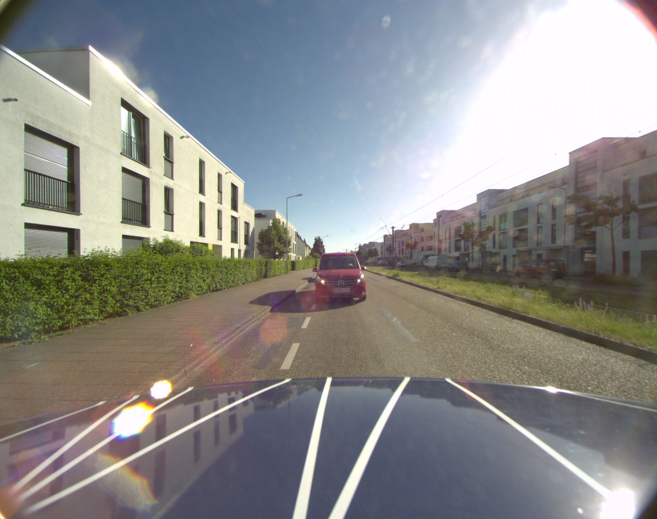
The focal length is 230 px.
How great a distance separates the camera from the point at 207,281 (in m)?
9.56

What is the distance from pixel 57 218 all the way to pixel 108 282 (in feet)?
14.5

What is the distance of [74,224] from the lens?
25.8 ft

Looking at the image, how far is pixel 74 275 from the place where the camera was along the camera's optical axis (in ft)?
15.5

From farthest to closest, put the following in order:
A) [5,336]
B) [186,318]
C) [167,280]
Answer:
[167,280] > [186,318] > [5,336]

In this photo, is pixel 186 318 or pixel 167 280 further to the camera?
pixel 167 280

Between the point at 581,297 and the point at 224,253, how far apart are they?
20685 mm

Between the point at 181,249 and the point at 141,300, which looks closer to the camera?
the point at 141,300

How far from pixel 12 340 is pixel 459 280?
20044mm

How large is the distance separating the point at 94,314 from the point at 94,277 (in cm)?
87

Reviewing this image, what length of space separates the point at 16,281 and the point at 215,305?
448cm

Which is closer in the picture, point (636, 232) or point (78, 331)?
point (78, 331)

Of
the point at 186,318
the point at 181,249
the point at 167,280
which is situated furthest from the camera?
the point at 181,249

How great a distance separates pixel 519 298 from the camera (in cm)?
749

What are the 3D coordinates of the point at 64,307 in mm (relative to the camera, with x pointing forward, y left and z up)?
(4593, 5277, -893)

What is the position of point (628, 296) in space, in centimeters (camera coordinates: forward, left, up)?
(994, -1286, -147)

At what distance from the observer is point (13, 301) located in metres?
3.87

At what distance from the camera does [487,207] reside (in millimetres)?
40013

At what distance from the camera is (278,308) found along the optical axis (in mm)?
8247

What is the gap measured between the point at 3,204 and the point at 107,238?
2922 mm

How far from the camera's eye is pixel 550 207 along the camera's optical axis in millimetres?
27126

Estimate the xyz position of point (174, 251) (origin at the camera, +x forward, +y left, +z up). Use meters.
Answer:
(9.08, 6.10, 0.44)

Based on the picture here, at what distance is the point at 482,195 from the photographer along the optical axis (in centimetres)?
3916
